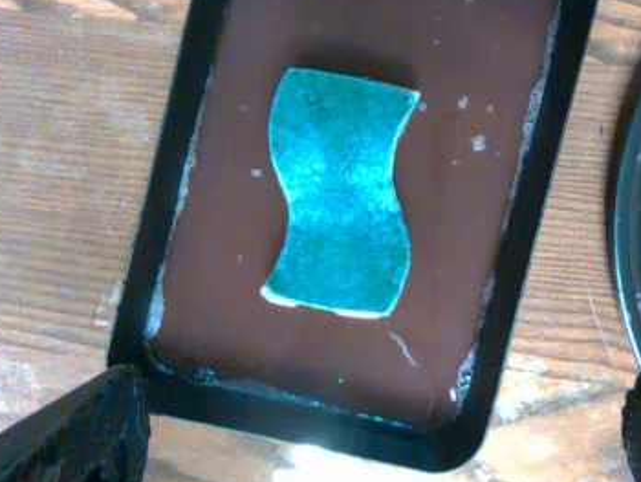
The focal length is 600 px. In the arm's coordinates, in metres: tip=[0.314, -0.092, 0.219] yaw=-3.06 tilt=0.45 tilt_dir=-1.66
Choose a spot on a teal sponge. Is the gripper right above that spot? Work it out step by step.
Teal sponge: pixel (334, 189)
Where the gripper would land: (351, 251)
Error right in the picture ≈ -0.009 m
Error up in the picture ≈ 0.031 m
Picture right, in the arm's axes = (cos(yaw), sin(yaw)) = (cos(-3.06), sin(-3.06)) = (-0.997, -0.082)
Picture up, in the arm's axes = (-sin(yaw), cos(yaw)) = (0.082, -0.997)
Move = error right × picture right + error up × picture up = -0.009 × (-0.997, -0.082) + 0.031 × (0.082, -0.997) = (0.012, -0.030) m
New position = tip + move = (0.314, -0.092) + (0.012, -0.030) = (0.326, -0.122) m
Length of the move = √(0.012² + (-0.030)²) = 0.032 m
Lined up (within 0.02 m)? 0.032 ≥ 0.02, so no
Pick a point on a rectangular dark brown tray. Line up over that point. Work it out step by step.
Rectangular dark brown tray: pixel (493, 134)
Where the gripper would land: (351, 251)
Error right in the picture ≈ 0.077 m
Error up in the picture ≈ 0.060 m
Picture right, in the arm's axes = (cos(yaw), sin(yaw)) = (cos(-3.06), sin(-3.06)) = (-0.997, -0.082)
Picture up, in the arm's axes = (-sin(yaw), cos(yaw)) = (0.082, -0.997)
Move = error right × picture right + error up × picture up = 0.077 × (-0.997, -0.082) + 0.060 × (0.082, -0.997) = (-0.072, -0.066) m
New position = tip + move = (0.314, -0.092) + (-0.072, -0.066) = (0.242, -0.158) m
Length of the move = √((-0.072)² + (-0.066)²) = 0.098 m
Lined up before the move (within 0.02 m)? 0.098 ≥ 0.02, so no
